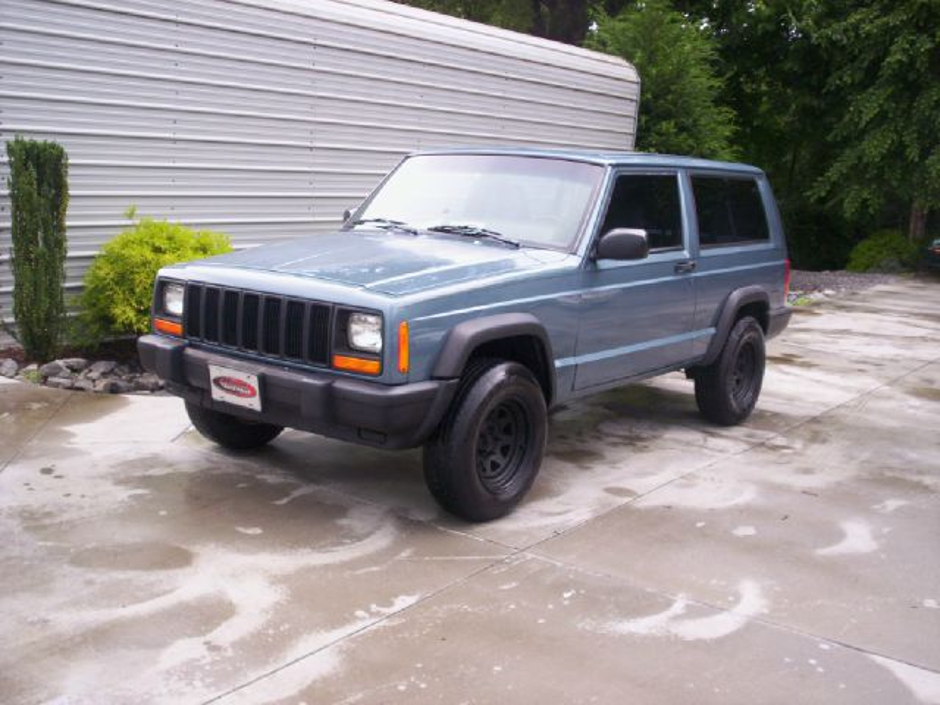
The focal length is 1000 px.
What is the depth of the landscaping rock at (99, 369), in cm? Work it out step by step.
Endpoints: (85, 375), (115, 362)
True size ≈ 24.8 cm
Apparent size = sqrt((115 - 85)^2 + (375 - 362)^2) = 33 px
Depth = focal length * true size / apparent size = 1000 * 24.8 / 33 = 751.5 cm
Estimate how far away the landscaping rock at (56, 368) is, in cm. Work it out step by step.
Endpoints: (40, 374), (66, 367)
True size ≈ 19.6 cm
Apparent size = sqrt((66 - 40)^2 + (374 - 367)^2) = 27 px
Depth = focal length * true size / apparent size = 1000 * 19.6 / 27 = 725.9 cm
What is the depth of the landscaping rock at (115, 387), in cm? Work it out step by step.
Endpoints: (93, 386), (132, 386)
True size ≈ 27.6 cm
Apparent size = 132 - 93 = 39 px
Depth = focal length * true size / apparent size = 1000 * 27.6 / 39 = 707.7 cm
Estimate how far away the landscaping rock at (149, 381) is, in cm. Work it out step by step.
Endpoints: (134, 382), (164, 384)
True size ≈ 22.2 cm
Apparent size = sqrt((164 - 134)^2 + (384 - 382)^2) = 30 px
Depth = focal length * true size / apparent size = 1000 * 22.2 / 30 = 740.0 cm
